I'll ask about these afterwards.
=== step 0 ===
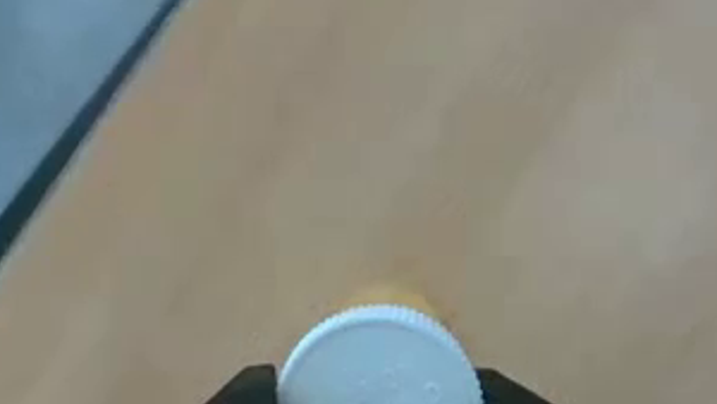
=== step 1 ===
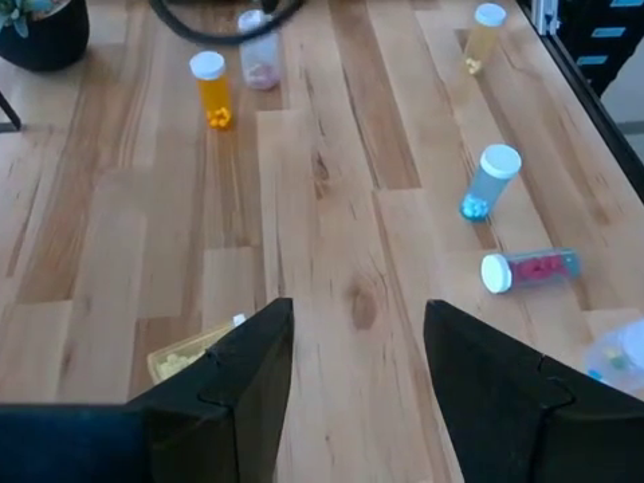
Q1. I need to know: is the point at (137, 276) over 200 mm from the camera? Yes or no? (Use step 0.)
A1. No.

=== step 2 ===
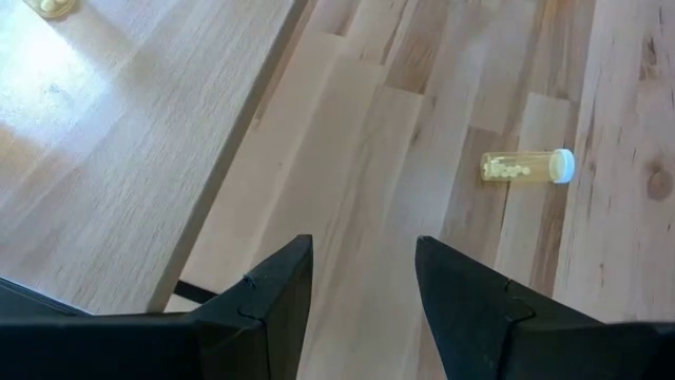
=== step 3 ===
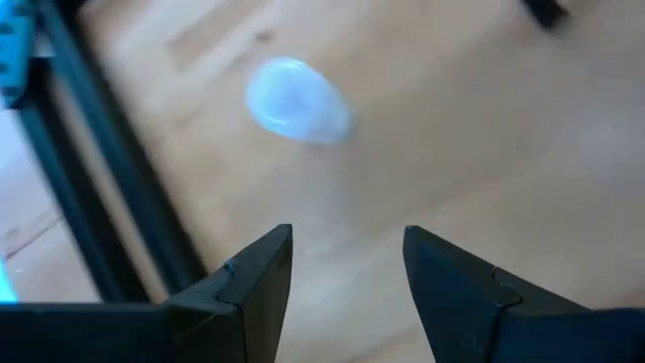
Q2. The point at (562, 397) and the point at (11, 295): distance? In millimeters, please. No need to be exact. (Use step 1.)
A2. 349 mm.

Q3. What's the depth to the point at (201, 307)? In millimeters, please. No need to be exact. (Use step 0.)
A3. 160 mm.

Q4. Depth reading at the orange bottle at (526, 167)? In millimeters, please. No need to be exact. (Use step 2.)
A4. 280 mm.

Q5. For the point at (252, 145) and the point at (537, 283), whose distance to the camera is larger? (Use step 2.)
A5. The point at (252, 145).

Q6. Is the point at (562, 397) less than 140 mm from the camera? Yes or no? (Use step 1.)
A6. Yes.

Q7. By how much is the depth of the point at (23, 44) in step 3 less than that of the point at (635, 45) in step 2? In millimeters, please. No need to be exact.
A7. 73 mm.

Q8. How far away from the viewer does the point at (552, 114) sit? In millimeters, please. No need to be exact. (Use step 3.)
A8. 164 mm.

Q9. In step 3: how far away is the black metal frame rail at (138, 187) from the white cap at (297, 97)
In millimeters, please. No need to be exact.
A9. 126 mm.

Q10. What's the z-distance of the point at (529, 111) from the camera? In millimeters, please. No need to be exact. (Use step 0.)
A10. 164 mm.

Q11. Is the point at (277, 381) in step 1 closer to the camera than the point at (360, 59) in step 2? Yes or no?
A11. Yes.

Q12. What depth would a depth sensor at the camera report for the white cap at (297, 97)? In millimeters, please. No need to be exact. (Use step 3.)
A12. 202 mm.

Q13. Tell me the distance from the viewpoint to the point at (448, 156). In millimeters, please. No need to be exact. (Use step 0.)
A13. 163 mm.

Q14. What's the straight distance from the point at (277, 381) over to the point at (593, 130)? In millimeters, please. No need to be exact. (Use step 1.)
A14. 441 mm.

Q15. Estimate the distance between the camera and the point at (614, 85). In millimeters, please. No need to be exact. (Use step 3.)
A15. 156 mm.

